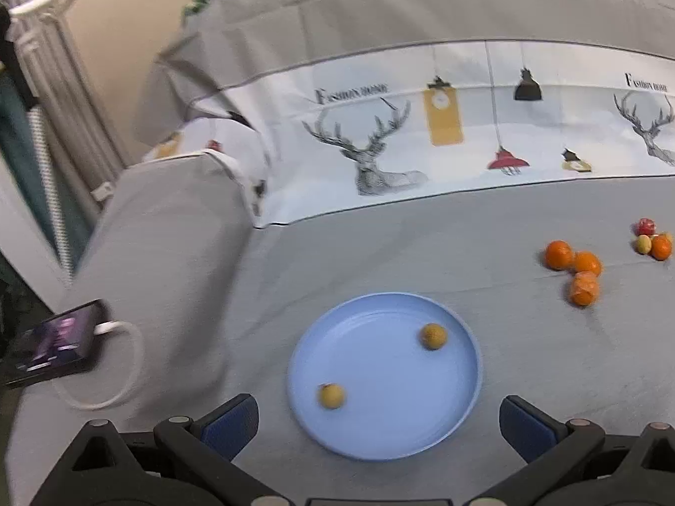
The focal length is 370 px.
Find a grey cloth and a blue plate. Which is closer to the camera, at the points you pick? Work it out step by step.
Grey cloth: at (271, 24), depth ≈ 48.8 cm
Blue plate: at (407, 395), depth ≈ 37.4 cm
Compare the depths: 37.4 < 48.8
Closer: blue plate
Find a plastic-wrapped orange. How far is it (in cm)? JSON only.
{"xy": [559, 255], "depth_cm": 43.8}
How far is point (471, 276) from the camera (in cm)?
46.7
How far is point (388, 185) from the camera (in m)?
0.62
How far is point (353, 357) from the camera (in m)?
0.41
